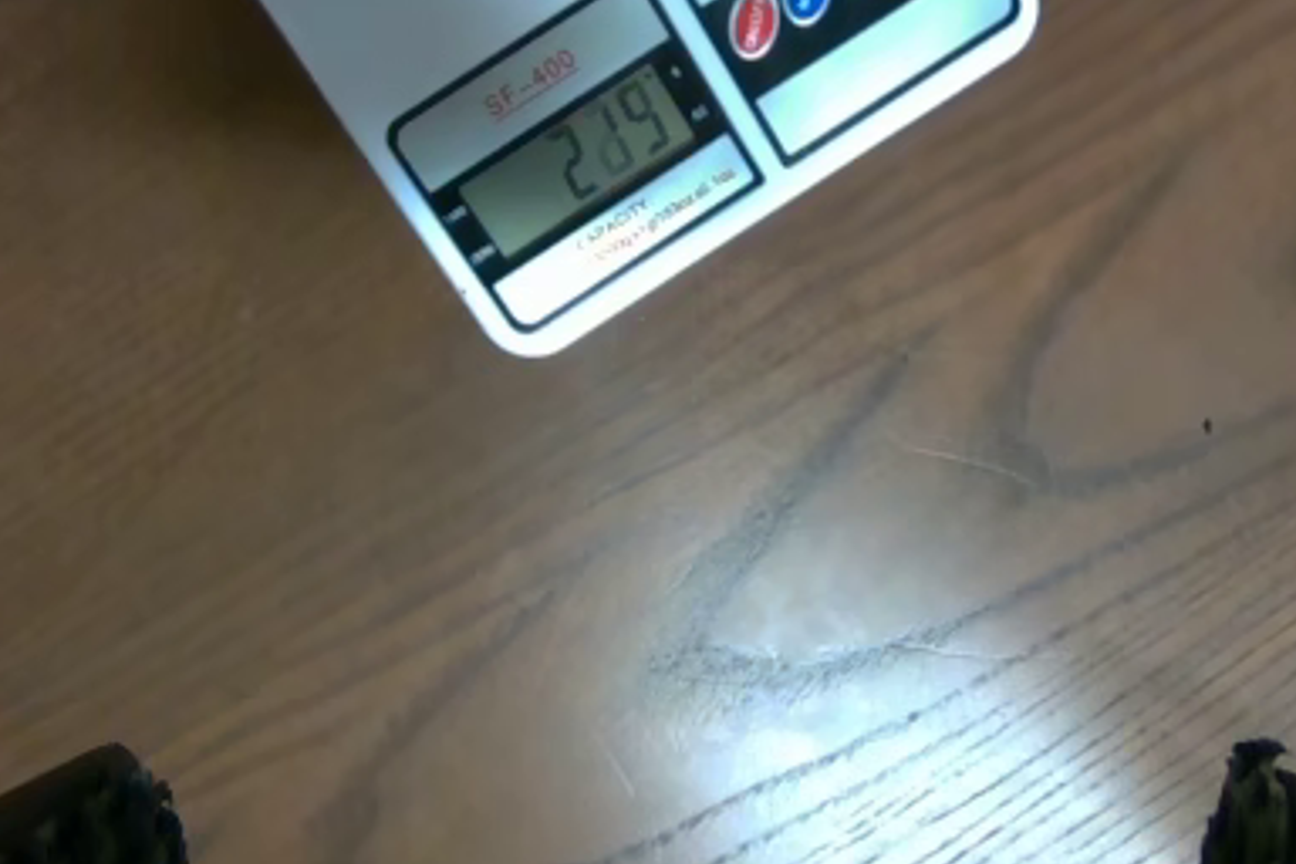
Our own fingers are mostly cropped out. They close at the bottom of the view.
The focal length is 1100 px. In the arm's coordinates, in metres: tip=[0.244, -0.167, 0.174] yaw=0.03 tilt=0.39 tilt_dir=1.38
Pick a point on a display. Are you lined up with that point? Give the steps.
Display: at (605, 143)
Where the gripper would land: (633, 523)
Offset right in the picture ≈ -0.007 m
Offset up in the picture ≈ 0.089 m
Picture right, in the arm's axes = (cos(yaw), sin(yaw)) = (cos(0.03), sin(0.03)) = (1.000, 0.030)
Picture up, in the arm's axes = (-sin(yaw), cos(yaw)) = (-0.030, 1.000)
Move = offset right × picture right + offset up × picture up = -0.007 × (1.000, 0.030) + 0.089 × (-0.030, 1.000) = (-0.010, 0.089) m
Goal = tip + move = (0.244, -0.167) + (-0.010, 0.089) = (0.234, -0.078) m
Length of the move = √((-0.010)² + 0.089²) = 0.090 m
Lined up (within 0.02 m)? 0.090 ≥ 0.02, so no
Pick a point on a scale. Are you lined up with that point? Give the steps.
Scale: at (605, 72)
Where the gripper would land: (633, 523)
Offset right in the picture ≈ -0.008 m
Offset up in the picture ≈ 0.104 m
Picture right, in the arm's axes = (cos(yaw), sin(yaw)) = (cos(0.03), sin(0.03)) = (1.000, 0.030)
Picture up, in the arm's axes = (-sin(yaw), cos(yaw)) = (-0.030, 1.000)
Move = offset right × picture right + offset up × picture up = -0.008 × (1.000, 0.030) + 0.104 × (-0.030, 1.000) = (-0.011, 0.104) m
Goal = tip + move = (0.244, -0.167) + (-0.011, 0.104) = (0.233, -0.063) m
Length of the move = √((-0.011)² + 0.104²) = 0.105 m
Lined up (within 0.02 m)? 0.105 ≥ 0.02, so no
